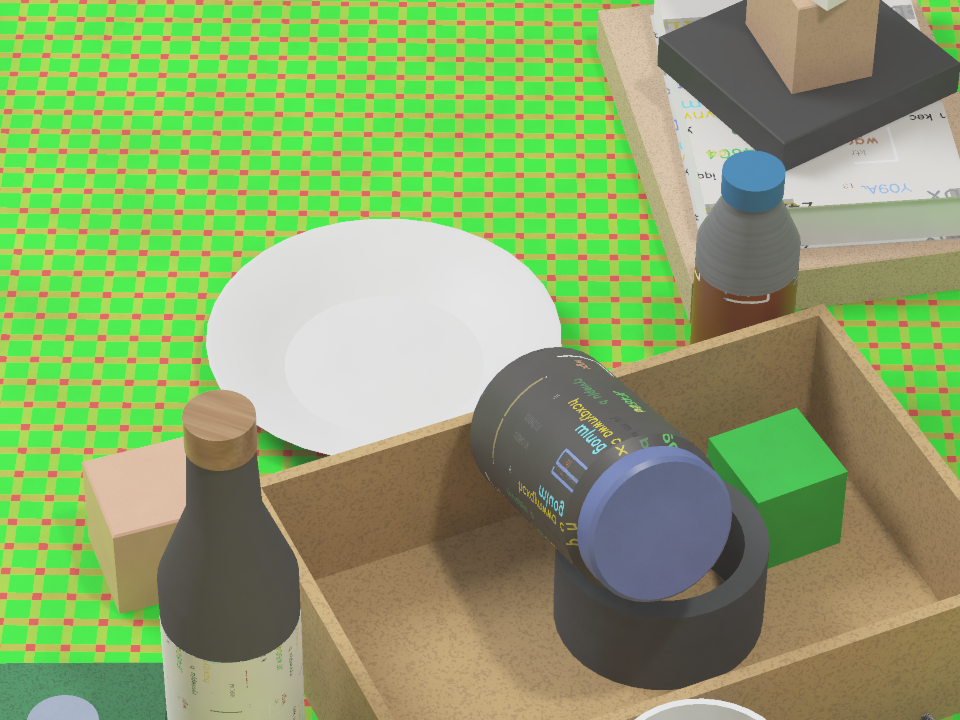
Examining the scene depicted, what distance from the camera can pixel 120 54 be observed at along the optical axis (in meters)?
2.055

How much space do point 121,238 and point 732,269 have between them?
348 millimetres

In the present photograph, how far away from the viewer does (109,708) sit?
1670 millimetres

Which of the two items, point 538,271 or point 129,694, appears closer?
point 129,694

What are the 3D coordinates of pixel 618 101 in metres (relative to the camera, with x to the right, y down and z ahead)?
(0.075, -0.139, 2.015)

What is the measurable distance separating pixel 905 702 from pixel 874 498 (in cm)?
13.9

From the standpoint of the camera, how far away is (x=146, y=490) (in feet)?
5.694

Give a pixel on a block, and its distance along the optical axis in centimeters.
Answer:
(785, 482), 174.5 centimeters

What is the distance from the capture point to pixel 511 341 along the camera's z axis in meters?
1.873

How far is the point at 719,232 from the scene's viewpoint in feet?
5.838

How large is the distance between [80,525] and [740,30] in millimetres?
441

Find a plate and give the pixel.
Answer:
(373, 329)

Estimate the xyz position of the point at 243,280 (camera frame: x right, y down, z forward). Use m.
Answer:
(-0.119, -0.040, 1.888)

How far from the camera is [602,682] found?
171.7 centimetres

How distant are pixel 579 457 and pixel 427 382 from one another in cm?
24.7

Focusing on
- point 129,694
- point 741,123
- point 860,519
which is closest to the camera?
point 129,694

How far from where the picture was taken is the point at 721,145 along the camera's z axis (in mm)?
1913

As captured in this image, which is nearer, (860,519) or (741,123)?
(860,519)

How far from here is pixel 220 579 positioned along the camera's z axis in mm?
1550
